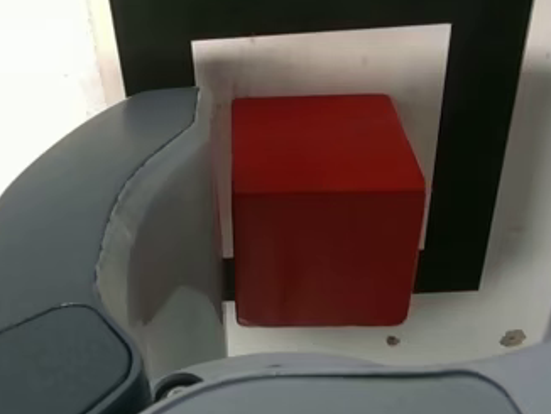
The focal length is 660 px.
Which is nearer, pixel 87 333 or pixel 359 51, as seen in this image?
pixel 87 333

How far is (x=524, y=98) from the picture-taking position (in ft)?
0.56

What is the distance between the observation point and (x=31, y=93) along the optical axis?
161 mm

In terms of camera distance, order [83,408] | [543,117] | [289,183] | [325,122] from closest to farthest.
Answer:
1. [83,408]
2. [289,183]
3. [325,122]
4. [543,117]

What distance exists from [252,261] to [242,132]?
3.0cm

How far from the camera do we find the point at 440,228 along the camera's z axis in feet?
0.64

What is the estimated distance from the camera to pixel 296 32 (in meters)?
0.16

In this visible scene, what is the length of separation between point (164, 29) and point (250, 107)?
2.8 centimetres

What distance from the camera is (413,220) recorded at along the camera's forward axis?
0.445ft

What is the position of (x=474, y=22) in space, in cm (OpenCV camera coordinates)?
(4.6, -4.3, 15.7)

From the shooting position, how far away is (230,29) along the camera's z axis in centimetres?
15.4

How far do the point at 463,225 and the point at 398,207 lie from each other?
6.8cm

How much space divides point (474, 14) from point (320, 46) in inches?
1.41

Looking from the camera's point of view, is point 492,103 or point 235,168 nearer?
point 235,168

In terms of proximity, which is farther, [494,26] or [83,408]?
[494,26]

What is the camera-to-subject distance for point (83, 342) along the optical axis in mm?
71

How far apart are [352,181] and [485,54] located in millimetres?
55

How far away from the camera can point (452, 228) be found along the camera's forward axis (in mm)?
195

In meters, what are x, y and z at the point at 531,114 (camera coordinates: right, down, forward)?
(0.065, -0.024, 0.174)

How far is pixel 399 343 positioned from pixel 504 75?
0.322 ft

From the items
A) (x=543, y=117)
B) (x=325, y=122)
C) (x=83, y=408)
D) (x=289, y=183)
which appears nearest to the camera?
(x=83, y=408)

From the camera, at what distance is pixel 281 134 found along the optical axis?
149 mm

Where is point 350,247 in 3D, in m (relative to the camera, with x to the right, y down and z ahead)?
(0.015, 0.008, 0.139)
